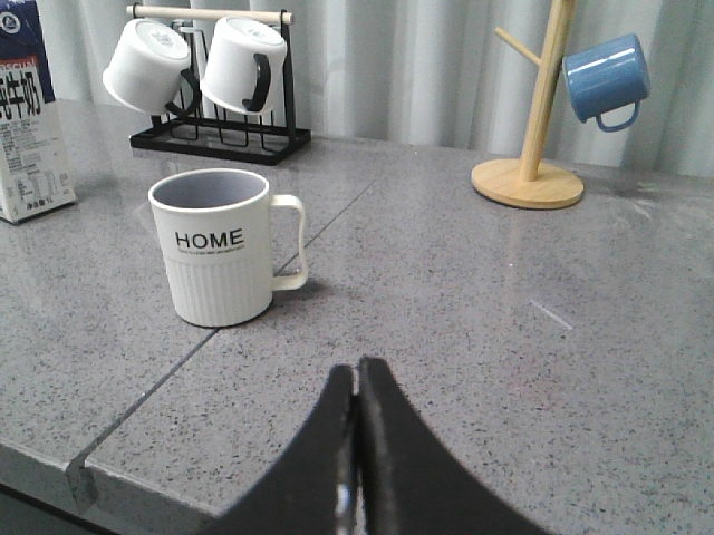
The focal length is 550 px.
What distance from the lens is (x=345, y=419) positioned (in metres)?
0.09

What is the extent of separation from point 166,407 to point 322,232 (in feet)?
0.84

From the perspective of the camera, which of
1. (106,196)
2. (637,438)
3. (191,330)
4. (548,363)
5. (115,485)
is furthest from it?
(106,196)

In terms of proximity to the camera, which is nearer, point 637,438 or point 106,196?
point 637,438

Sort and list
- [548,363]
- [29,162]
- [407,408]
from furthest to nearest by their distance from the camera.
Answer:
1. [29,162]
2. [548,363]
3. [407,408]

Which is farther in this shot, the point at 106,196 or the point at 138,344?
the point at 106,196

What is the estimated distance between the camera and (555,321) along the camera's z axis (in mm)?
417

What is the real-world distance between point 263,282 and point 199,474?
0.15 m

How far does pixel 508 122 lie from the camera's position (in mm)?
760

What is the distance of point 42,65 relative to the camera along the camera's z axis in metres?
0.53

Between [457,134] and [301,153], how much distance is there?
0.763ft

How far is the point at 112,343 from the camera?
1.272 ft

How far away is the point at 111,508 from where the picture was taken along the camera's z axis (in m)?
0.30

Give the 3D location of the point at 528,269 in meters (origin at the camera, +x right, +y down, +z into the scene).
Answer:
(0.154, 0.013, 0.486)

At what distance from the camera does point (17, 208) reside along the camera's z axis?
549mm

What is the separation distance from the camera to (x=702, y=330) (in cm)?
40.9

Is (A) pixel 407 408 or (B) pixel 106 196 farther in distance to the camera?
(B) pixel 106 196

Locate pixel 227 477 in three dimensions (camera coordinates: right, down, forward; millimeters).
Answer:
(-67, 117, 291)

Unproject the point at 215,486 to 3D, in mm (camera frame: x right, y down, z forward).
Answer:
(-71, 120, 286)

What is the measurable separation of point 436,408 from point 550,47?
410 mm

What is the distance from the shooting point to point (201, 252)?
370 millimetres

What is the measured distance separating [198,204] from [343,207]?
0.21m

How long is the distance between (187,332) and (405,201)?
309mm
